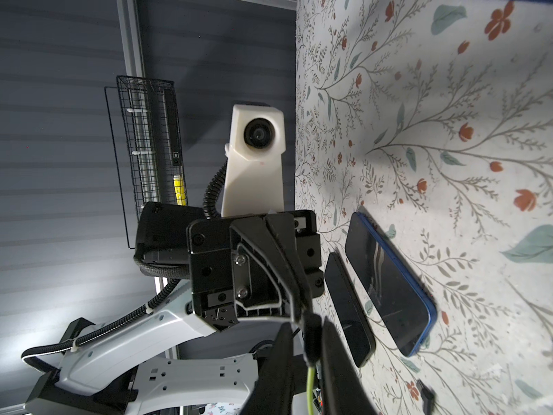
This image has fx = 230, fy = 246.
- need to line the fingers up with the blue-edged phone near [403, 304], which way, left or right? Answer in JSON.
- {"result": "right"}
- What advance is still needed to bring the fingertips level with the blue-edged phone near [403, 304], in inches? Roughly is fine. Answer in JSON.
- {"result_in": 4}
